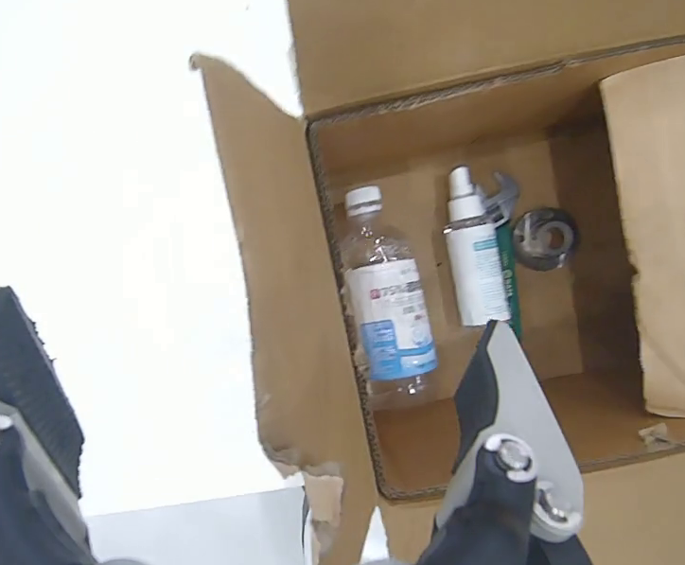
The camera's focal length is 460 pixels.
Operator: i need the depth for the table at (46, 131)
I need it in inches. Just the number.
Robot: 15.5
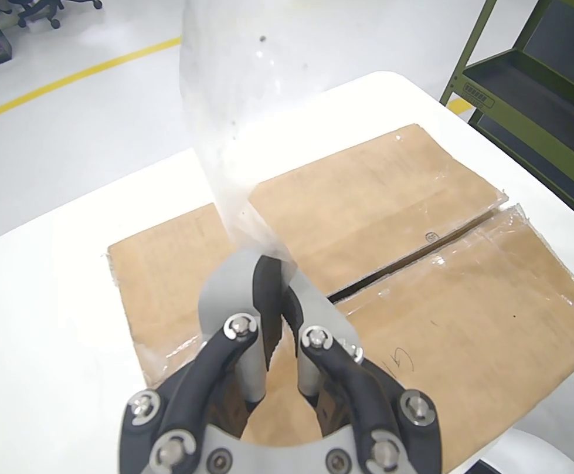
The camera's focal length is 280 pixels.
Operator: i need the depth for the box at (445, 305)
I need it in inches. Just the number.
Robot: 7.6
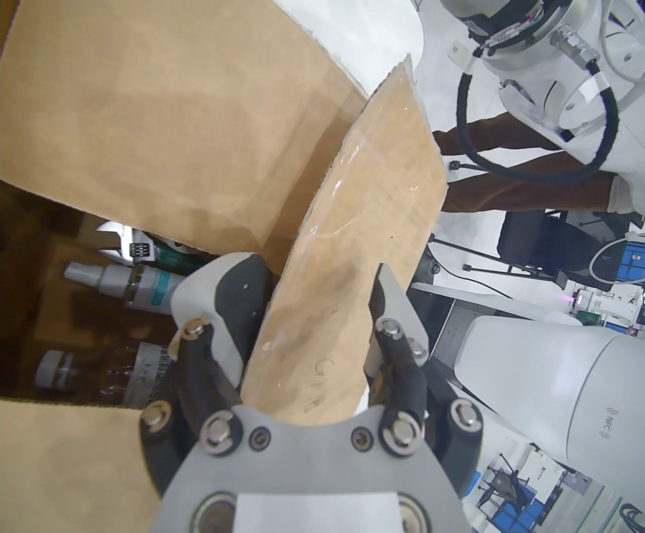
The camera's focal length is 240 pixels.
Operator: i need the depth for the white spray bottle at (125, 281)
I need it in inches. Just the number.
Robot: 7.9
